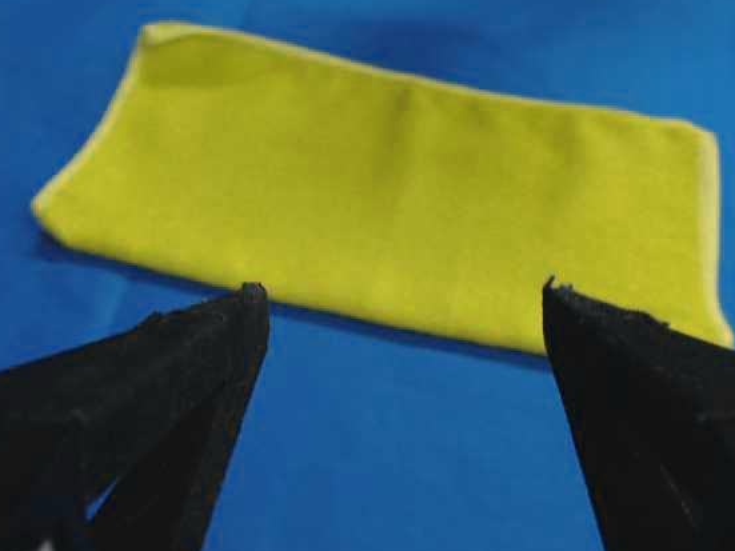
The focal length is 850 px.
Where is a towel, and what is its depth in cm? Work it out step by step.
Pixel: (388, 203)
Endpoints: (92, 135), (717, 260)
Size in the image = √((717 - 92)² + (260 - 135)²) = 637 px
Actual size ≈ 28.1 cm
Distance from the camera = focal length × actual size / size in the image = 850 × 28.1 / 637 = 37.5 cm
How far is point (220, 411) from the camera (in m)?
0.141
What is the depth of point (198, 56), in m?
0.409
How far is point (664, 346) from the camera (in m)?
0.121
